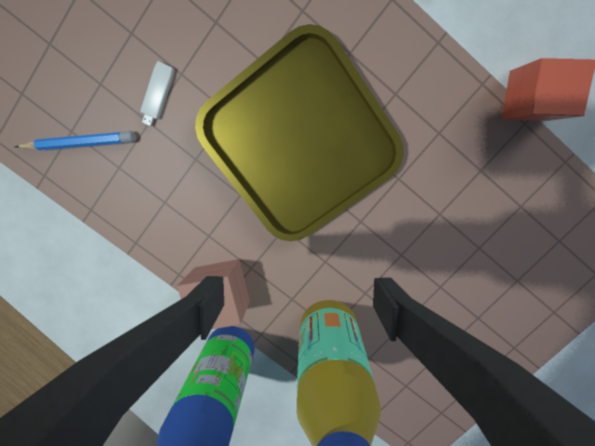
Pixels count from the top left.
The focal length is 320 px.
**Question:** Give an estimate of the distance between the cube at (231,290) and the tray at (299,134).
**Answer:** 5.1 inches.

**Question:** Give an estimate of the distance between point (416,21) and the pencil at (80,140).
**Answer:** 10.5 inches.

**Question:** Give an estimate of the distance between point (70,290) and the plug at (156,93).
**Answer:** 7.5 inches.

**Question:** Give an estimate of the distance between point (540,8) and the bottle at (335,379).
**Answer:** 11.4 inches.

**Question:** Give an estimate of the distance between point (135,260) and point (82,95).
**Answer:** 5.4 inches.

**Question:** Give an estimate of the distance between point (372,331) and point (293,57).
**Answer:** 9.3 inches.

